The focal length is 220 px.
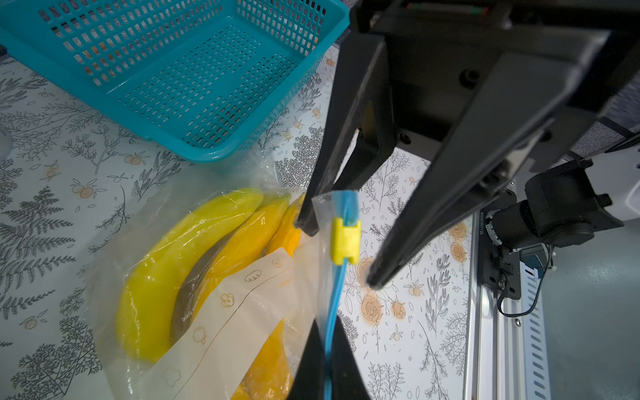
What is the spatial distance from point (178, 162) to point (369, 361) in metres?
0.332

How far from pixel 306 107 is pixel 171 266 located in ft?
0.998

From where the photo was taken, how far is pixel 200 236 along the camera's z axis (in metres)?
0.202

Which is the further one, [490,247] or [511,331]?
[490,247]

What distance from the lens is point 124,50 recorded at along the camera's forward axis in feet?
1.003

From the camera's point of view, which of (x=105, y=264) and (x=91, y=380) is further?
(x=105, y=264)

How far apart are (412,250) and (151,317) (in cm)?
20.3

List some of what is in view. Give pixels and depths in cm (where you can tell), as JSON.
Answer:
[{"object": "zip-top bag", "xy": [221, 322]}, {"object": "yellow slider", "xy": [345, 241]}, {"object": "teal basket", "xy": [193, 86], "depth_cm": 34.6}, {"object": "banana", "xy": [162, 262], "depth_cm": 18.3}]

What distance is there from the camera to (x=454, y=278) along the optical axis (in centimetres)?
33.7

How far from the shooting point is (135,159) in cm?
28.4

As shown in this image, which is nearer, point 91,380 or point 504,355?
point 91,380

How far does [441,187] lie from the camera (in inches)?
2.91

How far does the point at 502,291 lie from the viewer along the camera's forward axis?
13.43 inches

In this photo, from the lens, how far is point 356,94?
0.092 m

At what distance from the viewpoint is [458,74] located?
0.082 metres

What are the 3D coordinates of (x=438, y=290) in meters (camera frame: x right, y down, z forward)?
(0.165, 0.123, 0.323)

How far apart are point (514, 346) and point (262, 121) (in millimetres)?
440

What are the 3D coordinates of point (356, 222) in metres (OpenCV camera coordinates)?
(0.012, 0.008, 0.083)
